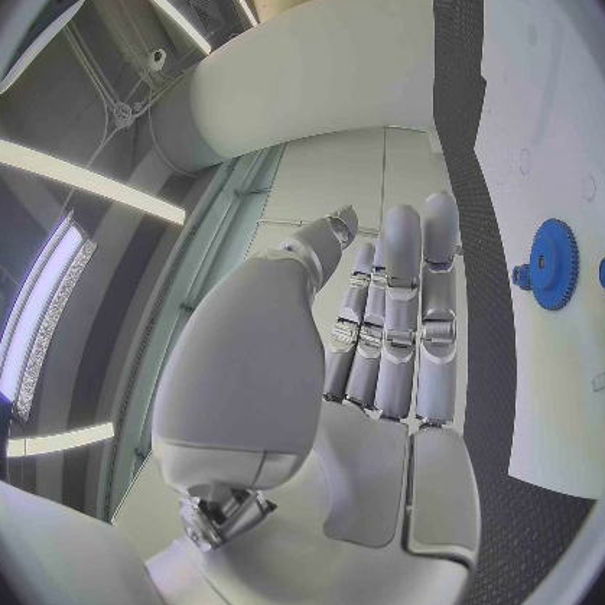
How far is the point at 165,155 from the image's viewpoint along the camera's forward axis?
4.858ft

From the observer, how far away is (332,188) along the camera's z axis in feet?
4.274

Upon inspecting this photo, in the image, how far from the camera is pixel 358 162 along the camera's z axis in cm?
130.5

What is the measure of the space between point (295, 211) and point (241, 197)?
1091 mm

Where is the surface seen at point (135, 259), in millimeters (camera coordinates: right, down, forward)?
(-1471, -281, 1342)

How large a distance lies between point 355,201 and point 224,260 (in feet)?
4.290

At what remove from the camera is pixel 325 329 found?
1005mm

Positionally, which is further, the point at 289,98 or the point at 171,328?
the point at 171,328

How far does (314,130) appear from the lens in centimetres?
118.1

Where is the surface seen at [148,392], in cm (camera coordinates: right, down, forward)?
(-129.0, 62.0, 129.9)

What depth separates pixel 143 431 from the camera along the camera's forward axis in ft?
4.060

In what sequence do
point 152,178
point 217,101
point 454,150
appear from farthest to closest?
point 152,178 > point 217,101 > point 454,150

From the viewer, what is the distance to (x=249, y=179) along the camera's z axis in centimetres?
213.5

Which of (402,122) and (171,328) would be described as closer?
(402,122)

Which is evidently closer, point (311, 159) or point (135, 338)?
point (135, 338)

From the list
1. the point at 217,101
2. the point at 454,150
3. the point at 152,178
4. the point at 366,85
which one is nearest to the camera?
the point at 454,150

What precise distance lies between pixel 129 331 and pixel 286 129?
1721 millimetres

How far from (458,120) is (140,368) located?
2.027 m

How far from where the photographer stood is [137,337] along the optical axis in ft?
3.864

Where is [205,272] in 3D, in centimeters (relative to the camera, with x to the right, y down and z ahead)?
(-97.7, -23.6, 183.6)

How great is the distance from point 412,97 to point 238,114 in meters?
1.187

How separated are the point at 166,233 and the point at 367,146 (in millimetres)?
1883

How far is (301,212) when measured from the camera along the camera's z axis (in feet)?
4.333
